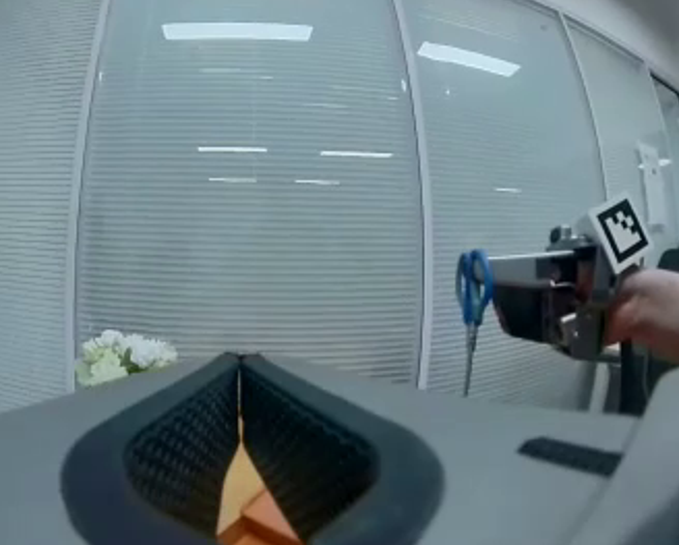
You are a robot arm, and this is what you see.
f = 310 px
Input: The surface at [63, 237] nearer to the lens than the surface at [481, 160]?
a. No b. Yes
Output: b
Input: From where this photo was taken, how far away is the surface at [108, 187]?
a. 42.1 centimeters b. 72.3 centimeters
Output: b
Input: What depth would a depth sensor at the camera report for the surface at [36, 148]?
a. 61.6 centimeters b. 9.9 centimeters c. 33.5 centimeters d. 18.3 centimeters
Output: a
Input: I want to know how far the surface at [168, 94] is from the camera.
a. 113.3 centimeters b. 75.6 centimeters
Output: b
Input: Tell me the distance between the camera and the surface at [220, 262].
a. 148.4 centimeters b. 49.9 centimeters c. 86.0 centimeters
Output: c
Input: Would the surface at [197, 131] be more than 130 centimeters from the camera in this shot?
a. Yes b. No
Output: b
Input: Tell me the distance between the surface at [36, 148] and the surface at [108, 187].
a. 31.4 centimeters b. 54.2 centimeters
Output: a
